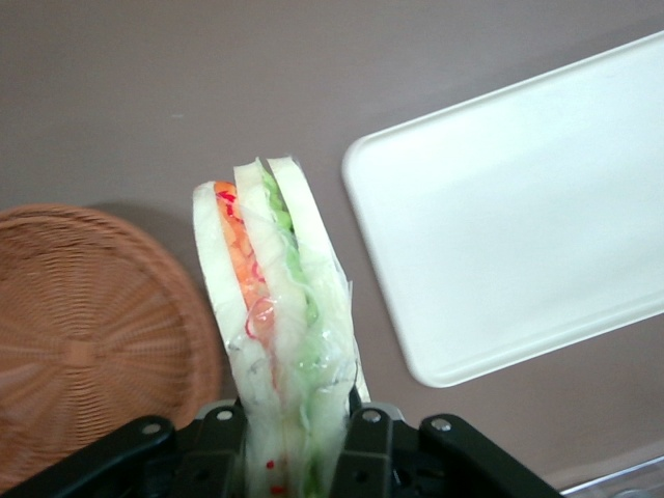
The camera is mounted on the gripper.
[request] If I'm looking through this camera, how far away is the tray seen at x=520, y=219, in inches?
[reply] Approx. 16.0 in.
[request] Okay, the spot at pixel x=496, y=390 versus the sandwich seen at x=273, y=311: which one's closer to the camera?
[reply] The sandwich seen at x=273, y=311.
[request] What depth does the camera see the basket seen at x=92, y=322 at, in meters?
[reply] Approx. 0.397 m.
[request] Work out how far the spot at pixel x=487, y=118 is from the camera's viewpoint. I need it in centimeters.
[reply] Approx. 39.8 cm.
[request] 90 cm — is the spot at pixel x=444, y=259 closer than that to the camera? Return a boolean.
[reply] True
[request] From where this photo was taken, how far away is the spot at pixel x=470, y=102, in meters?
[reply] Approx. 0.397 m.
